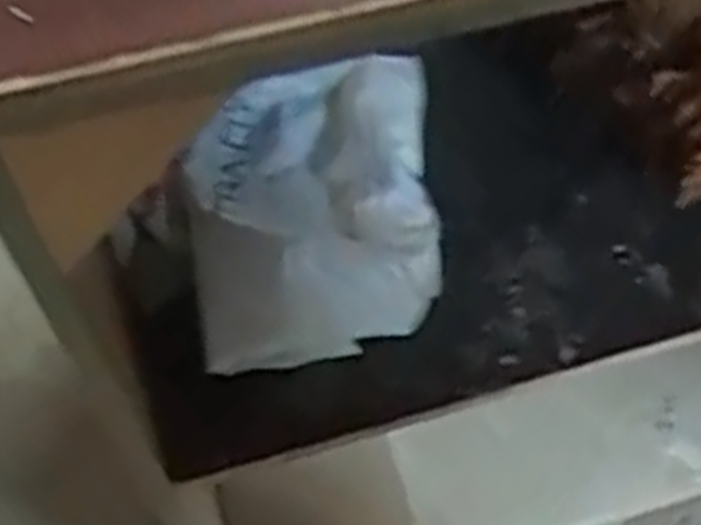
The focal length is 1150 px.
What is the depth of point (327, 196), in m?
0.87
